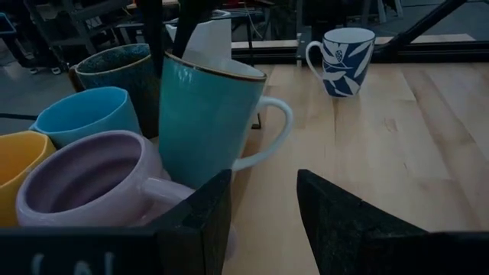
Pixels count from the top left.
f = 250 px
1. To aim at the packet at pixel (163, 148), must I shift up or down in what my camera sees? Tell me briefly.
This photo doesn't show any packet.
